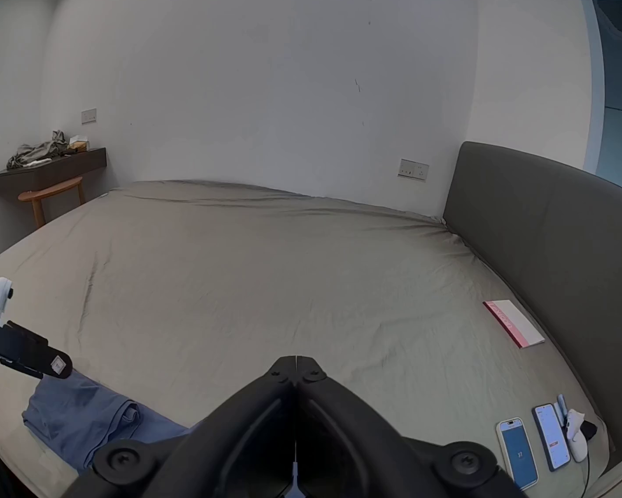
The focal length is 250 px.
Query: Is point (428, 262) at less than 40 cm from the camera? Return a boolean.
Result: False
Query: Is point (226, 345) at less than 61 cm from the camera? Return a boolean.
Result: True
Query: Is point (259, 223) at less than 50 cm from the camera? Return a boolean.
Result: False
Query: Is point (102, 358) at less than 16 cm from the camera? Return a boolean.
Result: False
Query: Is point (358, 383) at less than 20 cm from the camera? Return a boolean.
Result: False
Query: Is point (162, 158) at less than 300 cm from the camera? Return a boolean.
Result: True
